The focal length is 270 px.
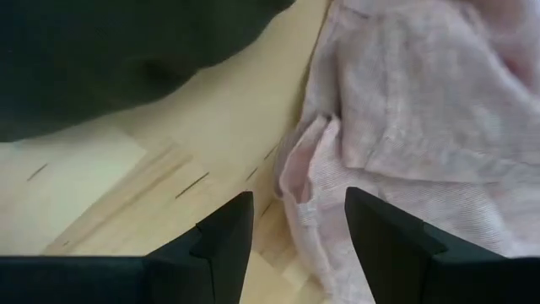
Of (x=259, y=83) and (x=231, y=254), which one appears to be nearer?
(x=231, y=254)

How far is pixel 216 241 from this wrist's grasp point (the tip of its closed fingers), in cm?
4.8

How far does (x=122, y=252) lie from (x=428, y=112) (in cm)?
20.1

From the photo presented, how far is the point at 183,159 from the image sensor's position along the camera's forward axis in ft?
0.563

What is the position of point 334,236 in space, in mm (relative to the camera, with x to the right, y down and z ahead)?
(44, 57, 190)

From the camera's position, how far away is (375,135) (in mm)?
172

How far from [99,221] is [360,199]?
0.145 metres

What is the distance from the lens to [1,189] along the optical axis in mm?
142

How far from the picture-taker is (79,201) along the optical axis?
0.153 metres

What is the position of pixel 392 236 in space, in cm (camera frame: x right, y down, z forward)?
(3.2, 2.2, 7.2)

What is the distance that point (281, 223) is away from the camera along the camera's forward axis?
0.624 ft

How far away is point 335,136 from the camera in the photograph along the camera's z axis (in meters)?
0.185

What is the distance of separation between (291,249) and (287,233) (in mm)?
12

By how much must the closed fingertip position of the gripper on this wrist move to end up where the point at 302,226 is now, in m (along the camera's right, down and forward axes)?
(0.009, 0.025, 0.059)

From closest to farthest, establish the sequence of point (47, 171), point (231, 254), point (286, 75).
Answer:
point (231, 254)
point (47, 171)
point (286, 75)

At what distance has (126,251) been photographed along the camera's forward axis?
15.9cm

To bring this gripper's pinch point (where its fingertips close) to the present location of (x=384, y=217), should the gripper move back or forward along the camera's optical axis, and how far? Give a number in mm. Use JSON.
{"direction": "back", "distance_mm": 32}

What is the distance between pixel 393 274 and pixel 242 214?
4.6cm

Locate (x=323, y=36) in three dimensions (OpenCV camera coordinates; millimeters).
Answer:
(39, -89, 206)

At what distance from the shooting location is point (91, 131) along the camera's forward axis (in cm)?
15.6

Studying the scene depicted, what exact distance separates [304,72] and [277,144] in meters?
0.058

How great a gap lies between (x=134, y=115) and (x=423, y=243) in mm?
161

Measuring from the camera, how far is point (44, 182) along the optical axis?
148 millimetres

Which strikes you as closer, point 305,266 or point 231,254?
point 231,254

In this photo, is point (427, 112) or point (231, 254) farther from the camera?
point (427, 112)

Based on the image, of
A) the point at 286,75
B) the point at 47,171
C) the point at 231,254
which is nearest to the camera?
the point at 231,254

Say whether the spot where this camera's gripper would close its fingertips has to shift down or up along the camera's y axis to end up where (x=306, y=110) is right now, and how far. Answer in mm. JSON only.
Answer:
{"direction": "up", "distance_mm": 51}
